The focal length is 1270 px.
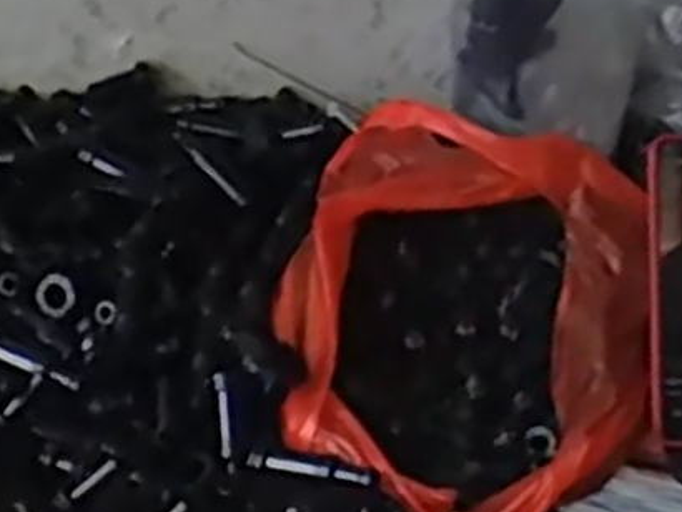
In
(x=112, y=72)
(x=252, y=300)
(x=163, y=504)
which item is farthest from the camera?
(x=112, y=72)

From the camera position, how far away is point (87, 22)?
89.5 centimetres

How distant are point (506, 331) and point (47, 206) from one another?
29.7 centimetres

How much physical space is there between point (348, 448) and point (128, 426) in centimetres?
12.2

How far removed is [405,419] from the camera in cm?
69.3

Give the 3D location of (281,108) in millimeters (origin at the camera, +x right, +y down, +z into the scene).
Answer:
(-44, -110, 953)

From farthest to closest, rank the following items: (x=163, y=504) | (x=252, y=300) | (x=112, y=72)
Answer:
(x=112, y=72) → (x=252, y=300) → (x=163, y=504)

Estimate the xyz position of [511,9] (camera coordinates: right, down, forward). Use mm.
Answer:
(113, -164, 850)

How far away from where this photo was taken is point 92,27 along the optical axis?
35.32 inches

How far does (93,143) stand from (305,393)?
254 millimetres

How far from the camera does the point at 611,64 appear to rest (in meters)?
0.922

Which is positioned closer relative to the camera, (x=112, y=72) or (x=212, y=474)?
(x=212, y=474)

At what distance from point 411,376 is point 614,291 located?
122 mm

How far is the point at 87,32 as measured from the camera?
0.899 meters

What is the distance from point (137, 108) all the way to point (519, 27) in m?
0.268

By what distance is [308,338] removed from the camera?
70.4 centimetres

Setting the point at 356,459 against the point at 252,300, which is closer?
the point at 356,459

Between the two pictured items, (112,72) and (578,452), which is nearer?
(578,452)

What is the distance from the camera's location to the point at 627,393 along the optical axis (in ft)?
2.174

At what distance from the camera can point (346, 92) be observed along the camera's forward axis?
972 millimetres

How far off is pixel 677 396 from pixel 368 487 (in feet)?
0.563

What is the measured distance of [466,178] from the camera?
2.615 ft

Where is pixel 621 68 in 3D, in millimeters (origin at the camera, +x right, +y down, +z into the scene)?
(203, -136, 925)
